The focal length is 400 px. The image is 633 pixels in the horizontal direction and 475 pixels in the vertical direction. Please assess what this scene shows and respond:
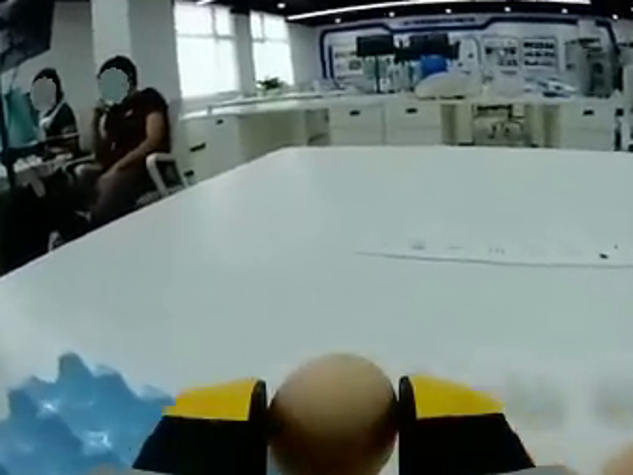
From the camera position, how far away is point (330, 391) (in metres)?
0.103

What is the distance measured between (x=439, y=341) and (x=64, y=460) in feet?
0.816

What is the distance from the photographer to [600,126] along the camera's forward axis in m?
1.979

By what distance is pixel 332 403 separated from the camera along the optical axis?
0.101m

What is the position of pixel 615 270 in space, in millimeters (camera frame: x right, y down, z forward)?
(286, 40, 303)

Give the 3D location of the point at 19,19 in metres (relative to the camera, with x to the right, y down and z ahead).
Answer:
(-1.277, -0.870, 1.129)

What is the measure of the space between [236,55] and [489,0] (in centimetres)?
395.8

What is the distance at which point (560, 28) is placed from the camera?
436.4 cm

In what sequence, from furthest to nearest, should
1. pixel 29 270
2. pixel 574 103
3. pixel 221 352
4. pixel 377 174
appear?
1. pixel 574 103
2. pixel 377 174
3. pixel 29 270
4. pixel 221 352

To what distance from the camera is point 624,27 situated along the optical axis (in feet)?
13.032

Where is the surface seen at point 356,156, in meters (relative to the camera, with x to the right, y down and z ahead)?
(0.093, -0.187, 0.897)

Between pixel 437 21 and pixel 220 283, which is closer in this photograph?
pixel 220 283

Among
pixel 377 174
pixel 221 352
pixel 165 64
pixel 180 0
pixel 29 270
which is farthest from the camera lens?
pixel 180 0

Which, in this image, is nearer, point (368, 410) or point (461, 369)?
point (368, 410)

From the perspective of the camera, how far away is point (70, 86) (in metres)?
3.964

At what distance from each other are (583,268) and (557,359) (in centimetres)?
14.5

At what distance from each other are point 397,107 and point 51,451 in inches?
103.38

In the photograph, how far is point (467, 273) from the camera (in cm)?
35.0

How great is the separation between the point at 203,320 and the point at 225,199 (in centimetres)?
37.3

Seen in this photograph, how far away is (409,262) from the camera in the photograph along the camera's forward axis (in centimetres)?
38.9

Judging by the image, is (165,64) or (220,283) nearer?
(220,283)

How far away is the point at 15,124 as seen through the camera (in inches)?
50.34

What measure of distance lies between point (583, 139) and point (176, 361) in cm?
263.7
